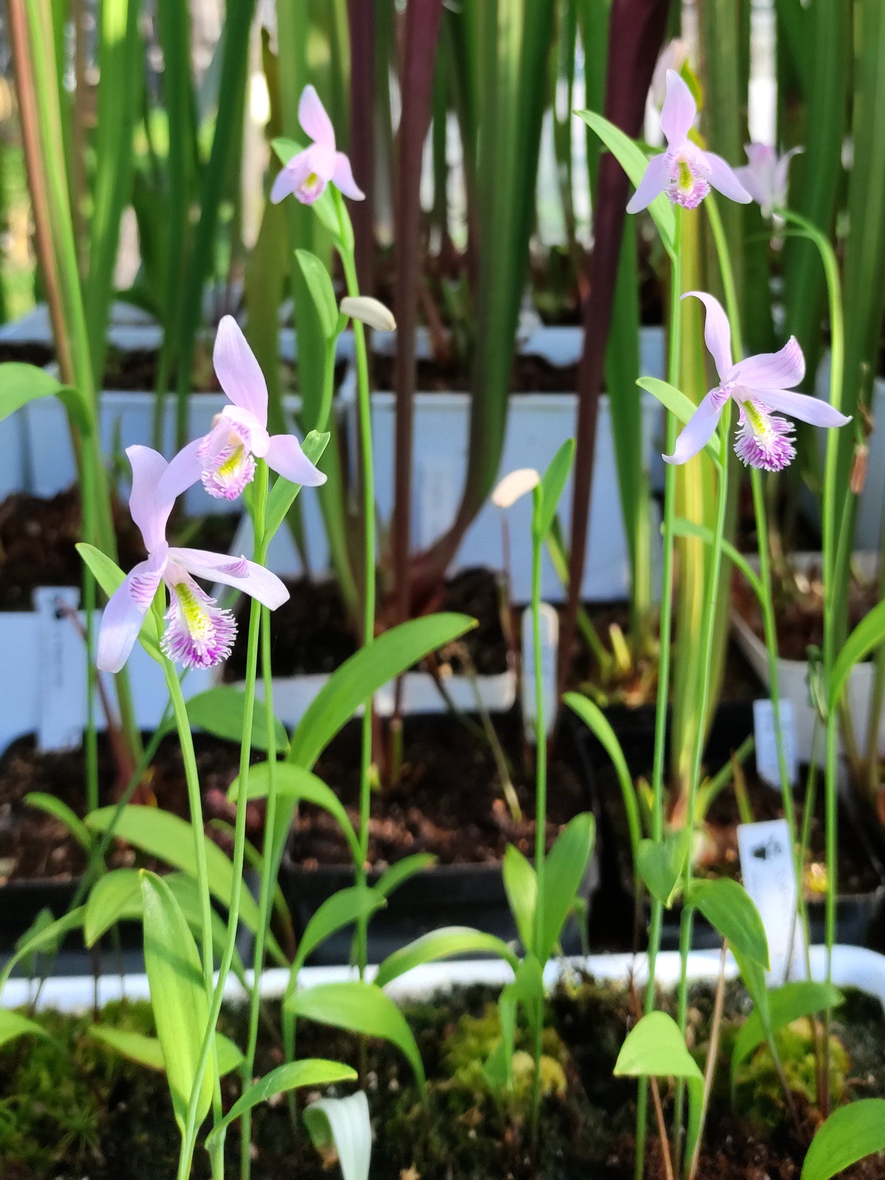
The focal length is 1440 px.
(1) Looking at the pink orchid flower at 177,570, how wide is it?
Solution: 4.6 centimeters.
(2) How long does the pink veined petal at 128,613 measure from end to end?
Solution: 3.0 centimeters.
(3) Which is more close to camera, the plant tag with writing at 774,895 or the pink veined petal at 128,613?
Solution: The pink veined petal.
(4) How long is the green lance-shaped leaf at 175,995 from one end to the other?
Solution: 6.1 centimeters.
